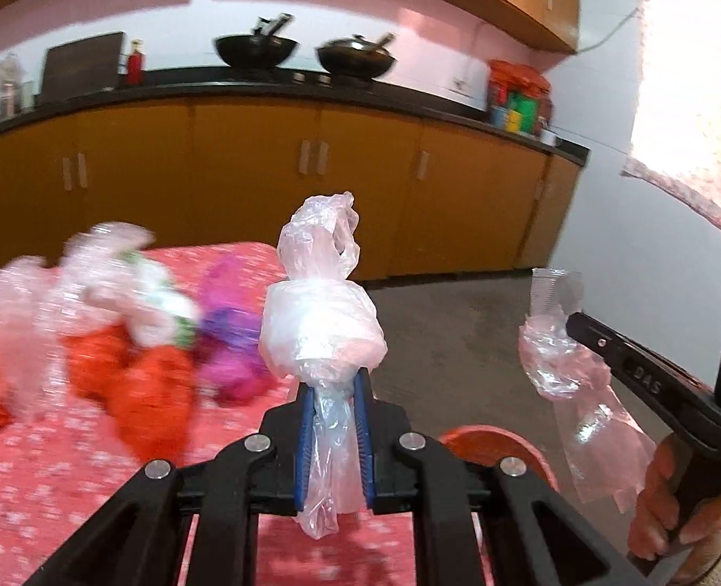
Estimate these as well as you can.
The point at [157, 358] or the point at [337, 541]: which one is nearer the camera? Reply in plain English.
The point at [337, 541] is nearer.
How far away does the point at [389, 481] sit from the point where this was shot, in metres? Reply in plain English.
Approximately 0.066 m.
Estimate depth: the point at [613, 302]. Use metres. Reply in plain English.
Roughly 1.409 m from the viewpoint.
